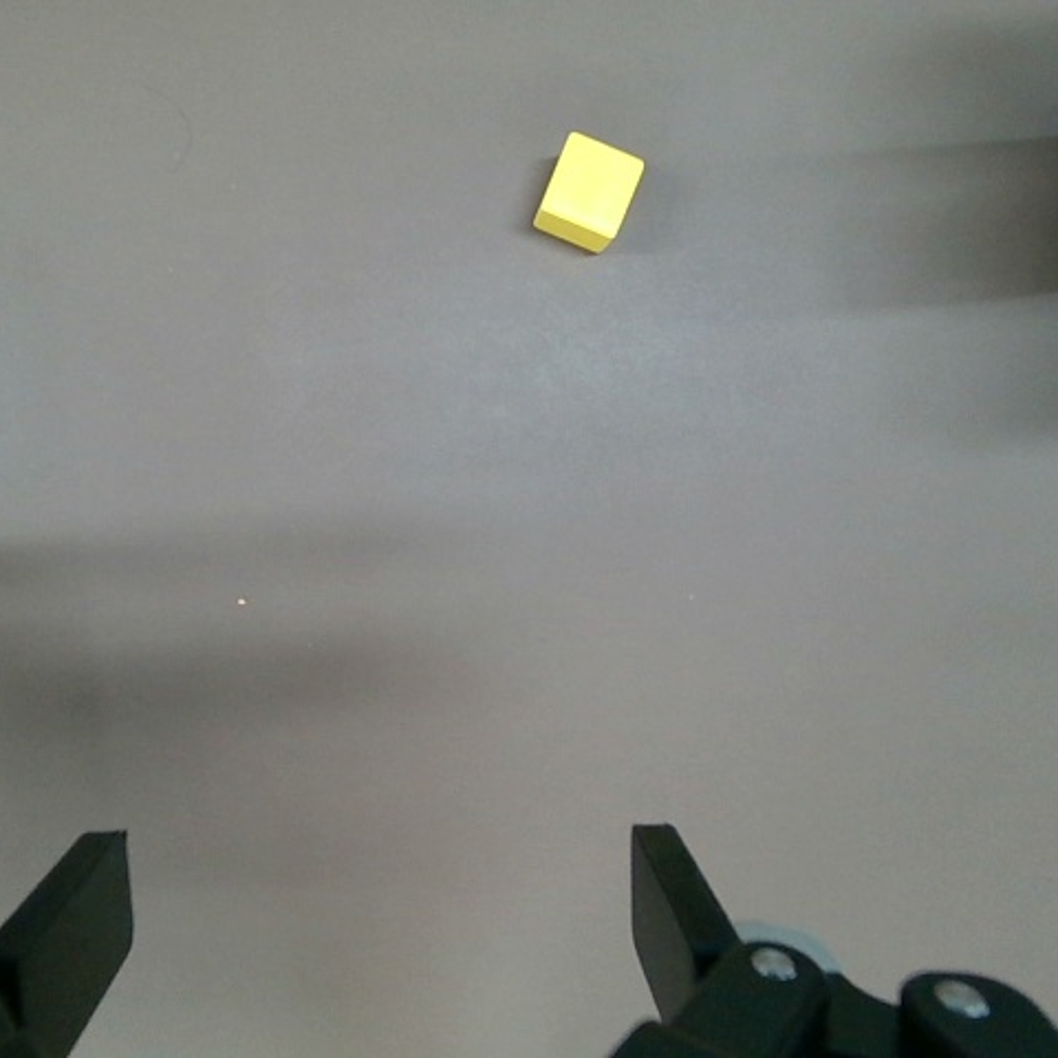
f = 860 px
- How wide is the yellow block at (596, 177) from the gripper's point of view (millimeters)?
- About 50 millimeters.
